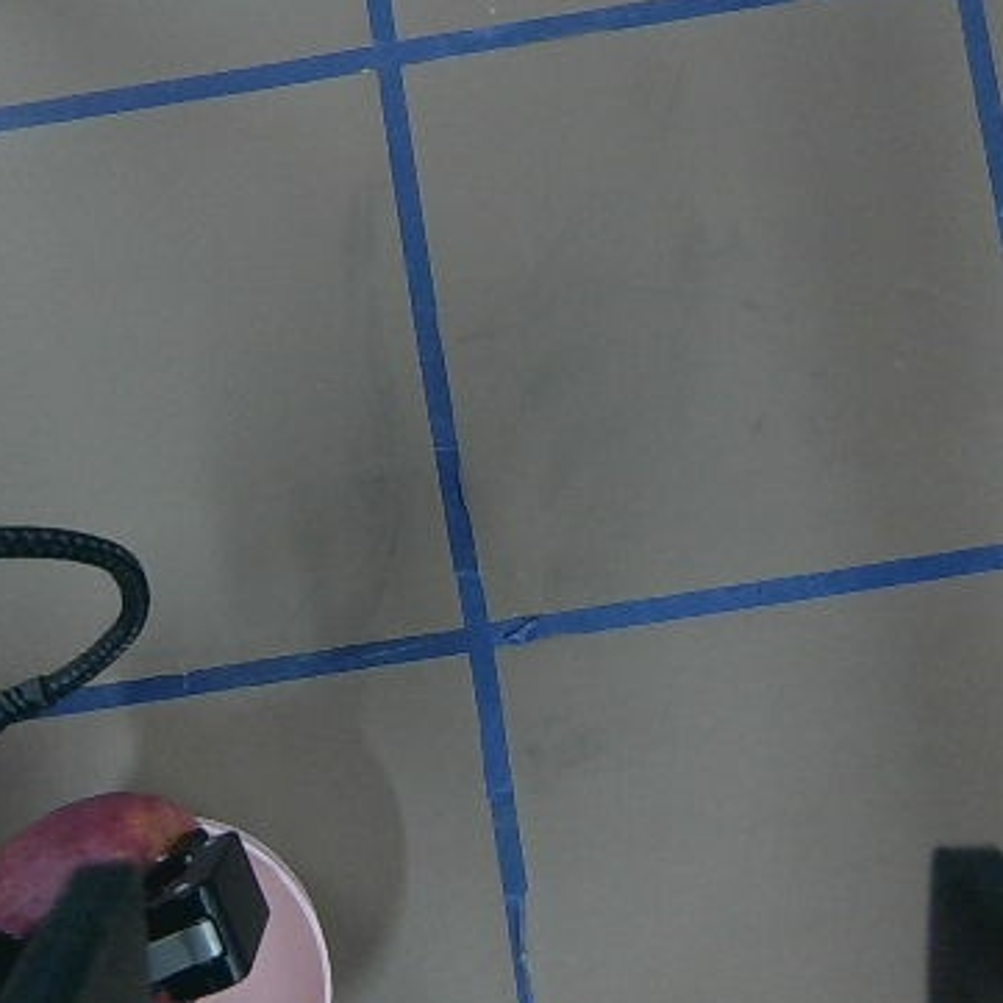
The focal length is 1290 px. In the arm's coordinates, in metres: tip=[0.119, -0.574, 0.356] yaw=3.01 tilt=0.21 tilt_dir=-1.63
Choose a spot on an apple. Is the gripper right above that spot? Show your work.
Apple: pixel (115, 826)
Going straight down, the gripper lands at: (489, 658)
Offset right in the picture ≈ -0.116 m
Offset up in the picture ≈ -0.039 m
Picture right, in the arm's axes = (cos(yaw), sin(yaw)) = (cos(3.01), sin(3.01)) = (-0.991, 0.131)
Picture up, in the arm's axes = (-sin(yaw), cos(yaw)) = (-0.131, -0.991)
Move = offset right × picture right + offset up × picture up = -0.116 × (-0.991, 0.131) + (-0.039) × (-0.131, -0.991) = (0.120, 0.023) m
Goal = tip + move = (0.119, -0.574) + (0.120, 0.023) = (0.239, -0.551) m
Distance to move = √(0.120² + 0.023²) = 0.122 m
Lined up (within 0.02 m)? 0.122 ≥ 0.02, so no
